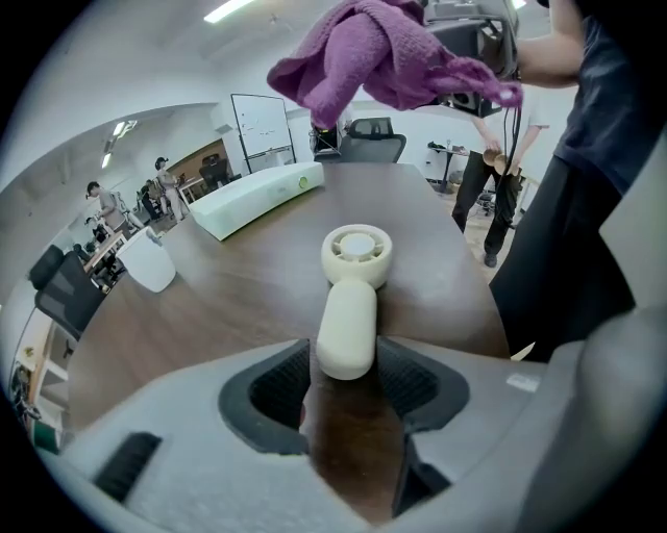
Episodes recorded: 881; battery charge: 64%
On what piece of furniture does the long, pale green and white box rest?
On the brown table
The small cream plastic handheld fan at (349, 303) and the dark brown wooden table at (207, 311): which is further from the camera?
the dark brown wooden table
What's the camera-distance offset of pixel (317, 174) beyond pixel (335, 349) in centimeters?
31.1 cm
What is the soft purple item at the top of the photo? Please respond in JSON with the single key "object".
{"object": "cloth"}
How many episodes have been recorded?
A total of 881 episodes have been recorded.
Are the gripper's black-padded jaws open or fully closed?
Open
